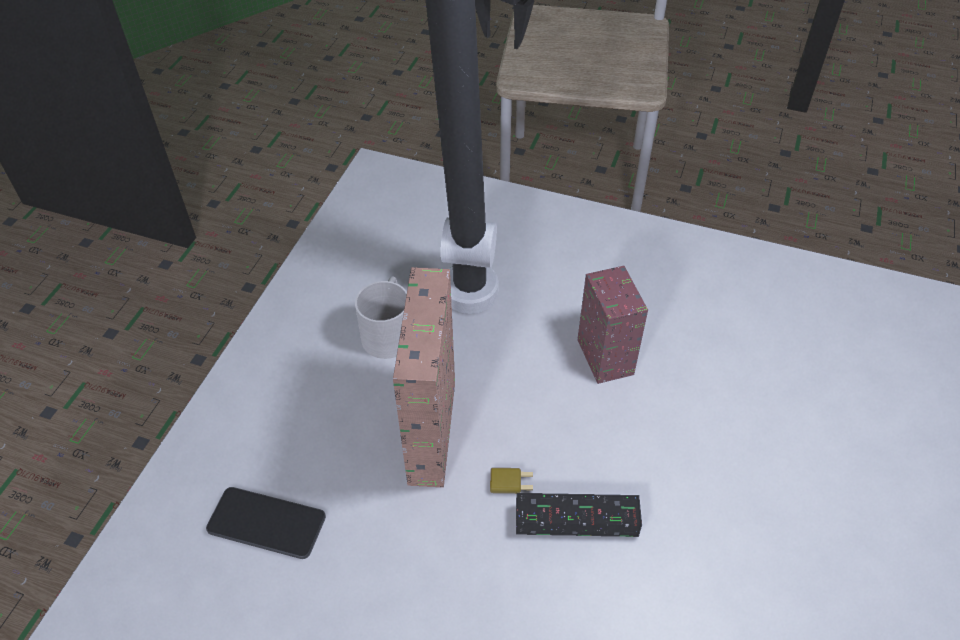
How far off is the box at (611, 324) from whoever took this picture?
Answer: roughly 4.3 feet
Which has more distance from the camera: pixel (314, 513) or pixel (446, 29)?
Answer: pixel (314, 513)
Estimate the camera's range to the plug at (508, 480).
Answer: roughly 4.3 feet
what depth is pixel (616, 373) at
Answer: roughly 4.6 feet
If you stretched a string from the box at (611, 324) straight to pixel (279, 543), how long would it be?
Answer: roughly 1.9 feet
